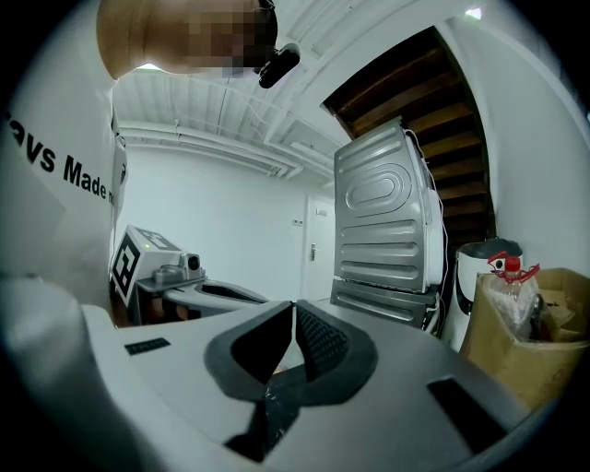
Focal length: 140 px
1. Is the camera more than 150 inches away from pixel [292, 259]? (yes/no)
No
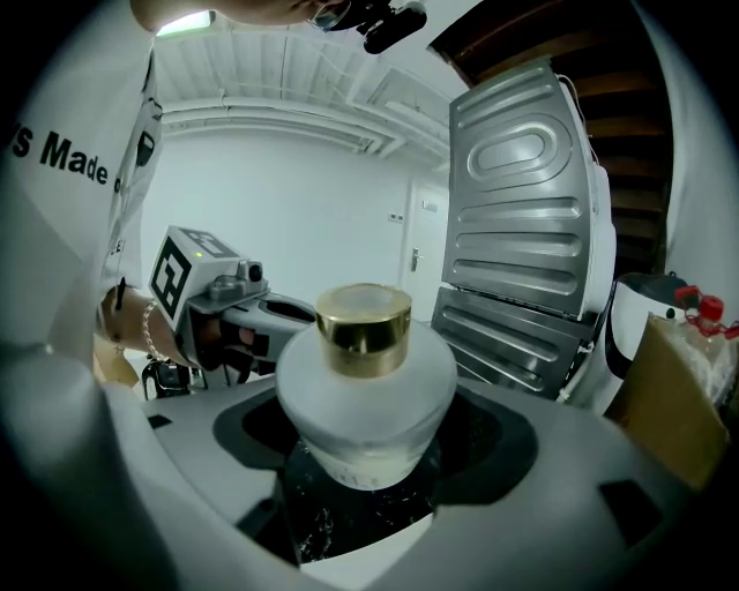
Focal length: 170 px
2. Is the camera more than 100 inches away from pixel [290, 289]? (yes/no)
No
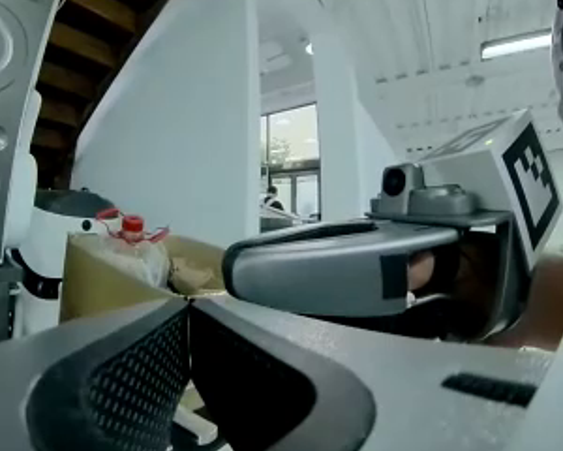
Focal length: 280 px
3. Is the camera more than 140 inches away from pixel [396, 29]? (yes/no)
No
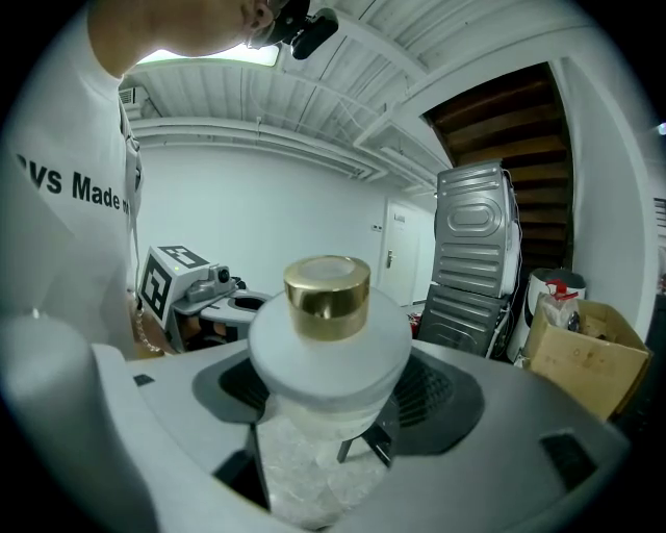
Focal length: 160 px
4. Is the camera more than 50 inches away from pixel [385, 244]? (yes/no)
Yes
